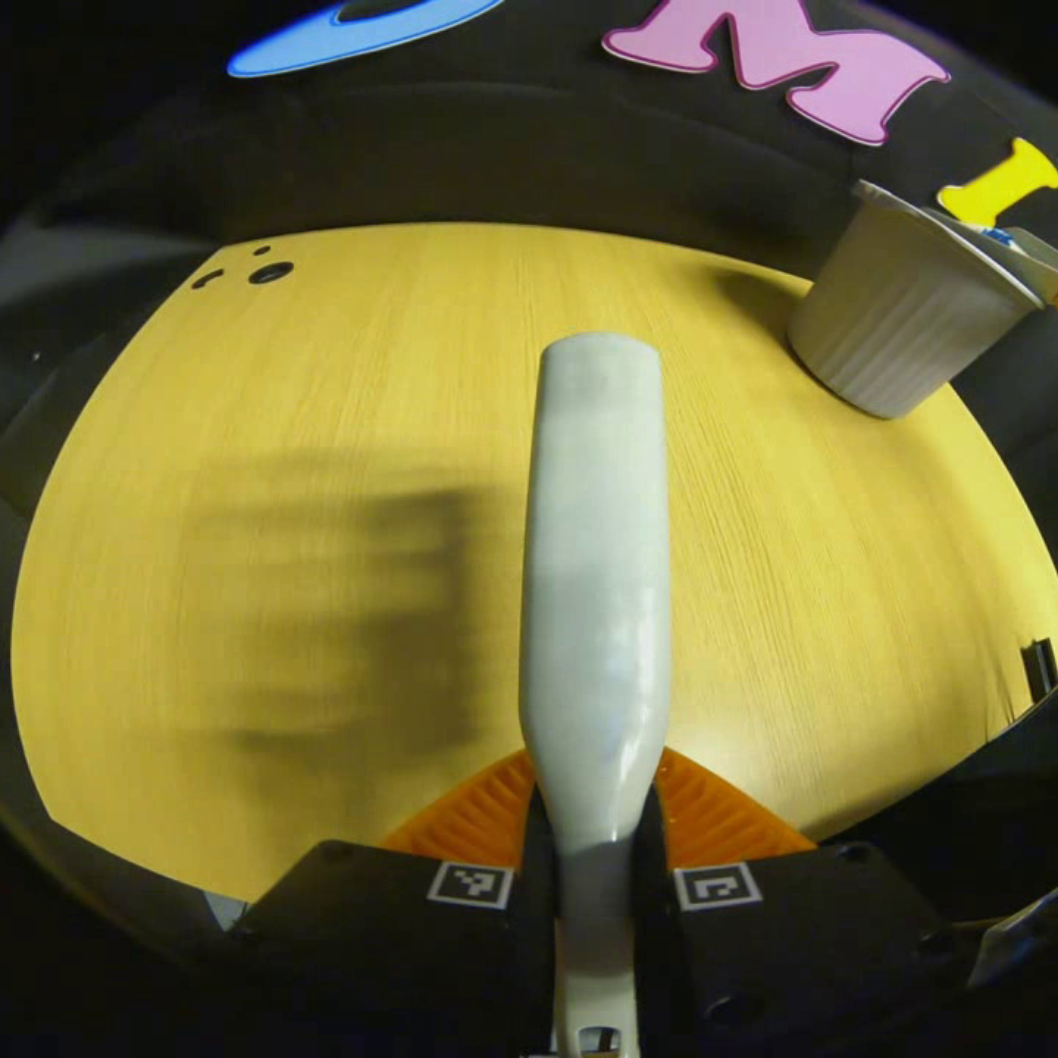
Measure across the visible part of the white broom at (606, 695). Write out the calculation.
True size: about 3.5 cm
Opposite edges: (520, 695), (669, 695)
Size in pixels = 669 - 520 = 149 px
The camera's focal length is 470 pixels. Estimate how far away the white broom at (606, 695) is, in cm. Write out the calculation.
Depth = focal length * true size / size in pixels = 470 * 3.5 / 149 = 11.0 cm
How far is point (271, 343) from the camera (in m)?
0.30
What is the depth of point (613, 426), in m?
0.12
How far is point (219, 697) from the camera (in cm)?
17.9
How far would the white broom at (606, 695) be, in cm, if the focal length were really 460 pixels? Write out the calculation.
Depth = focal length * true size / size in pixels = 460 * 3.5 / 149 = 10.8 cm
